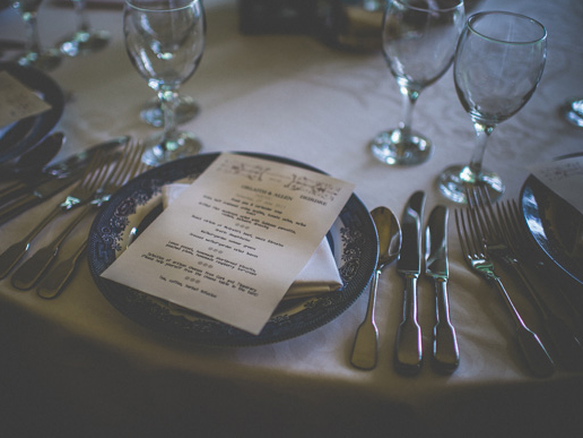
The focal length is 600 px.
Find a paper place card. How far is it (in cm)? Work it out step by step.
Pixel: (235, 240)
Edges: (133, 288), (350, 183)
Apparent span = sqrt((350 - 133)^2 + (288 - 183)^2) = 241 px
Real span: about 22.1 cm
Distance from the camera = focal length * real span / apparent span = 600 * 22.1 / 241 = 55.0 cm
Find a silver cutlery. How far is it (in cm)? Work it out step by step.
Pixel: (410, 289)
Edges: (406, 372), (417, 191)
Apparent span = sqrt((417 - 406)^2 + (372 - 191)^2) = 181 px
Real span: about 15.9 cm
Distance from the camera = focal length * real span / apparent span = 600 * 15.9 / 181 = 52.7 cm
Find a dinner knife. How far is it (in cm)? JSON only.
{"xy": [12, 192], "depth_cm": 61.8}
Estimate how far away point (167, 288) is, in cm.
49.8
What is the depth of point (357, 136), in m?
0.755
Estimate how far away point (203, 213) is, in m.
0.577
